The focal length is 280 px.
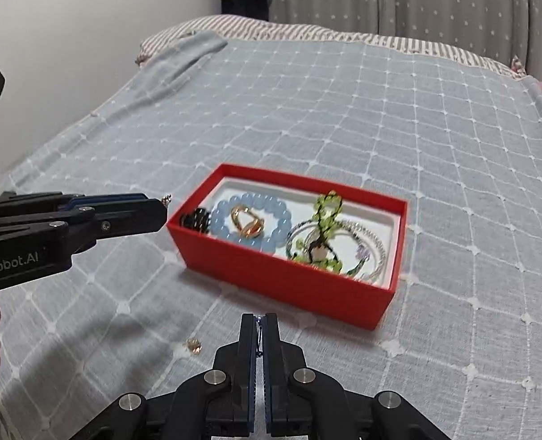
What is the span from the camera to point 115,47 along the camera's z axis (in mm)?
1312

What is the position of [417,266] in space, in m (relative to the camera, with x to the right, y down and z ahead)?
(0.140, 0.040, 0.231)

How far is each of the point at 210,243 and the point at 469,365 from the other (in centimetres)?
22.8

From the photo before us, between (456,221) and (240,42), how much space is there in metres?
0.929

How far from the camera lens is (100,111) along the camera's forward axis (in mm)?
715

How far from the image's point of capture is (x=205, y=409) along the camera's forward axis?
6.0 centimetres

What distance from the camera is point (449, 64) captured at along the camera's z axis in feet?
1.860

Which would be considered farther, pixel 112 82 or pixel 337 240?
pixel 112 82

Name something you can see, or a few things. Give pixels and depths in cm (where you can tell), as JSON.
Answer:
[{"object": "blue bead bracelet", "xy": [253, 221]}, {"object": "green beaded strand", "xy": [324, 227]}, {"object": "red box", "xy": [286, 281], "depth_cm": 19.2}]

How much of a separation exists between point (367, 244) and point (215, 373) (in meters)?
0.166

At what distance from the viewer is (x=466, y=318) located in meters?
0.182

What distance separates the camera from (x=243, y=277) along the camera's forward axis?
0.216 meters

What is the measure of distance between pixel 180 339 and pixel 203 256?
0.072 meters

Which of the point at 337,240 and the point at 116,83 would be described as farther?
the point at 116,83

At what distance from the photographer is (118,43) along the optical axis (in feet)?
4.330

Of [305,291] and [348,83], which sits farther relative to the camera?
[348,83]

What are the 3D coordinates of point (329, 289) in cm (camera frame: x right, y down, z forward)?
(3.9, 4.6, 17.7)

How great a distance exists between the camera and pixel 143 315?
209 mm
